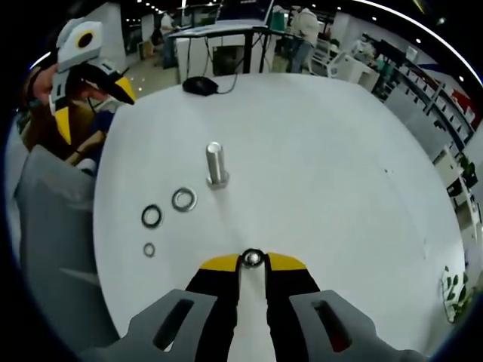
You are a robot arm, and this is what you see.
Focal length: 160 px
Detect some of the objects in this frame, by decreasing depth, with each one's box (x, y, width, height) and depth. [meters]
1. black computer mouse: [183, 76, 36, 21]; 0.347 m
2. silver metal bolt: [206, 142, 23, 48]; 0.209 m
3. metal washer: [172, 187, 25, 26]; 0.203 m
4. metal washer: [143, 243, 12, 15]; 0.167 m

